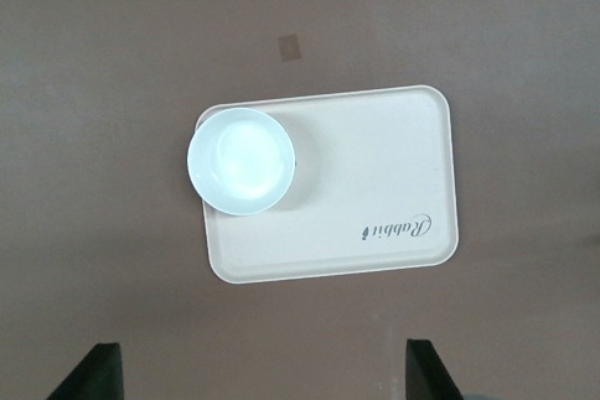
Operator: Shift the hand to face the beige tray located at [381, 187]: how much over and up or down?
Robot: Right by 0.113 m and up by 0.002 m
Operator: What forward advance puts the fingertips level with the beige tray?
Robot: 0.425 m
